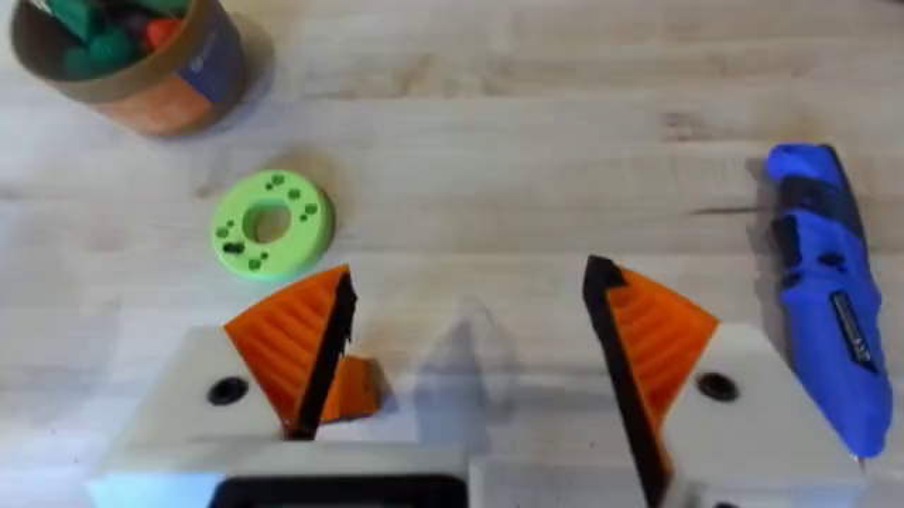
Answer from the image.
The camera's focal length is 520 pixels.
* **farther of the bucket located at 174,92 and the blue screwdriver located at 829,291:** bucket
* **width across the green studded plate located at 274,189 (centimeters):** 9
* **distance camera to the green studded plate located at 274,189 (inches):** 16
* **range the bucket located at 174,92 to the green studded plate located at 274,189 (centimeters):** 10
